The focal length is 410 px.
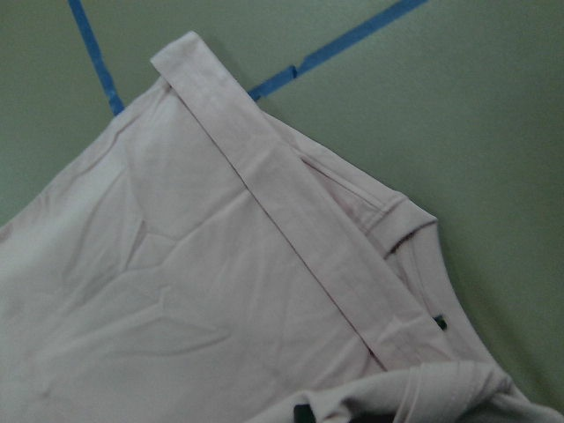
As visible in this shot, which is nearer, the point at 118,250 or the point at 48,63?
the point at 118,250

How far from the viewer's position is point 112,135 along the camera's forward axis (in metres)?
0.306

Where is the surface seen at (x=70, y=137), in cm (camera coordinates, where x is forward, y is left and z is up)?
(31.7, 16.5, 5.6)

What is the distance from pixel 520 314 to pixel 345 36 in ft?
0.655

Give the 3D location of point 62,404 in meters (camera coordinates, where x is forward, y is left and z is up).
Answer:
(0.286, 0.156, -0.137)

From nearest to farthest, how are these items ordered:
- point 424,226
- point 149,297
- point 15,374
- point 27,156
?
point 424,226
point 149,297
point 15,374
point 27,156

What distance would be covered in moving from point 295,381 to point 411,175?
143 mm

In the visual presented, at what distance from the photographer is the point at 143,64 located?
1.011ft

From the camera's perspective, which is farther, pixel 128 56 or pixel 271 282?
pixel 128 56

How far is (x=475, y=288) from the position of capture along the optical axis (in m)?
0.230

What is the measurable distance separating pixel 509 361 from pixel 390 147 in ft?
0.451

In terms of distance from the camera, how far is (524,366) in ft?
0.718

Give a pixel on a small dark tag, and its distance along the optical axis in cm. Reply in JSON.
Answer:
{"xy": [440, 322], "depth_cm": 23.1}

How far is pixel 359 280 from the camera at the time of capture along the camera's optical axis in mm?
242

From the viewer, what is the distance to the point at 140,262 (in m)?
0.284

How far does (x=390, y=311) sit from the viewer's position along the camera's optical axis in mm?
236

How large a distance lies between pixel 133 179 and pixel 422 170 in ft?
0.644

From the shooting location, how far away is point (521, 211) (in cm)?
23.1

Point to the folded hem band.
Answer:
(291, 211)
